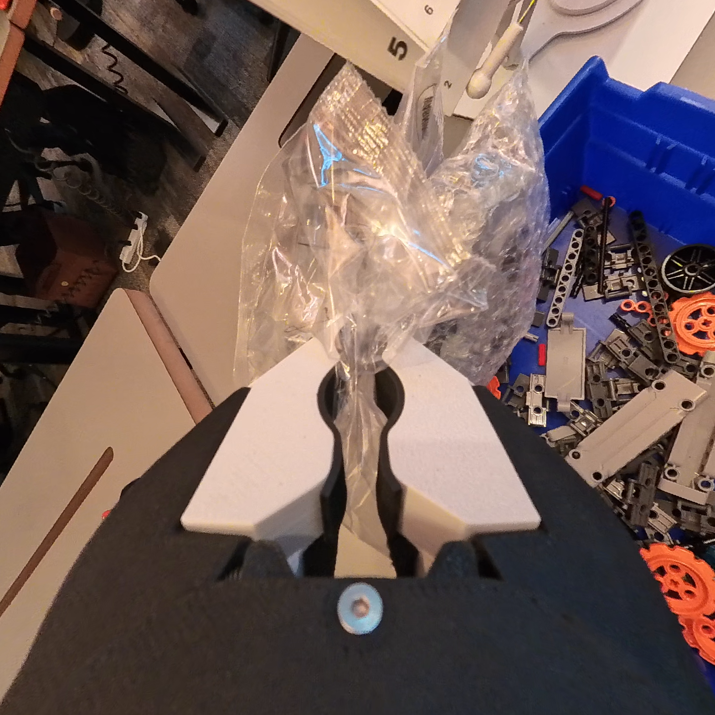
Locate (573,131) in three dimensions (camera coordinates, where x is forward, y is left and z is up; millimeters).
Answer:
(206, -123, 130)

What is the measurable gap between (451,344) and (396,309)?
3.7 cm

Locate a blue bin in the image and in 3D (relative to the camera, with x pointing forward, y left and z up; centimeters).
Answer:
(665, 163), at (19.3, -16.6, 10.5)

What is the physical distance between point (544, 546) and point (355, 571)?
325 mm

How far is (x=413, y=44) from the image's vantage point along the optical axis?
0.465ft

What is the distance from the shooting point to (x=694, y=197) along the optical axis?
0.196 m

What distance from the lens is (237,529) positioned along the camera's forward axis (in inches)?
2.50

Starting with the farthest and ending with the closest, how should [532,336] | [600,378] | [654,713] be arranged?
[532,336]
[600,378]
[654,713]

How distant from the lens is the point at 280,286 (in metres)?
0.129

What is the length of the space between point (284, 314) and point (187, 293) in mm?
412

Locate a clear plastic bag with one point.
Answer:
(380, 238)

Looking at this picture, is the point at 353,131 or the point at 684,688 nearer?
the point at 684,688

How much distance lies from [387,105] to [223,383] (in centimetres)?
34.2

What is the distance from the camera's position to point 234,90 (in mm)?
1550

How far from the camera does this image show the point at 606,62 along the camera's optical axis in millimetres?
259

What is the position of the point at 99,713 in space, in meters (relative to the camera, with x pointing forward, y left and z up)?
(0.042, 0.029, -0.039)

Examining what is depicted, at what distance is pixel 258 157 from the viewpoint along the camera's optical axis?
43.4cm

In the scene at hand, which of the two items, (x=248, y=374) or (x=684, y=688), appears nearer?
(x=684, y=688)

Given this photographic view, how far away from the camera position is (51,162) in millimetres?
1268
